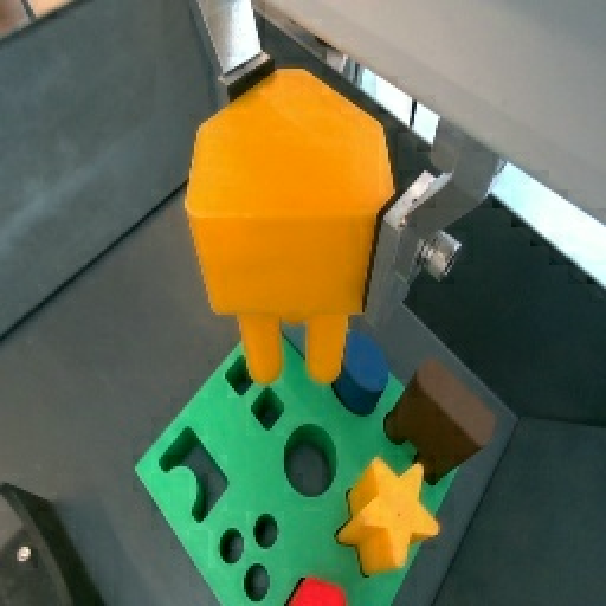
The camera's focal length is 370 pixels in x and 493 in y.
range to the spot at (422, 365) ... 29.1cm
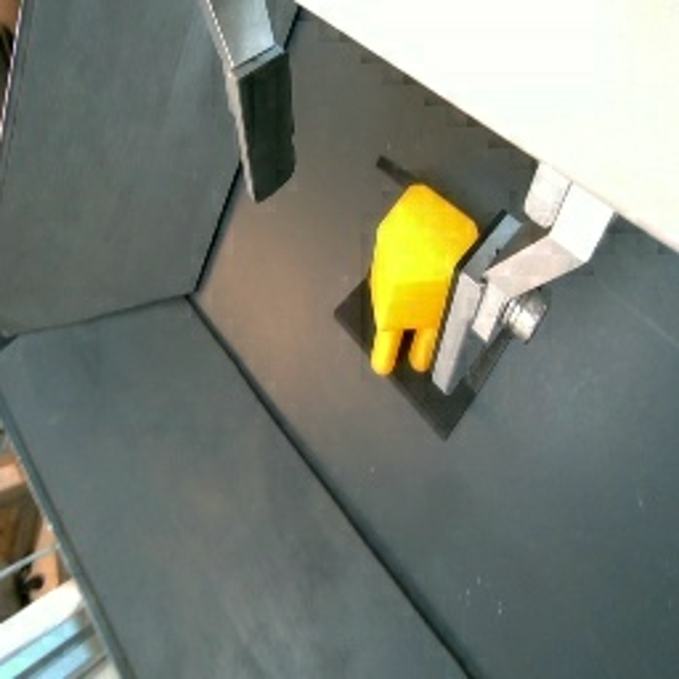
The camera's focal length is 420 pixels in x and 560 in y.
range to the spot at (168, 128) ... 40.8cm
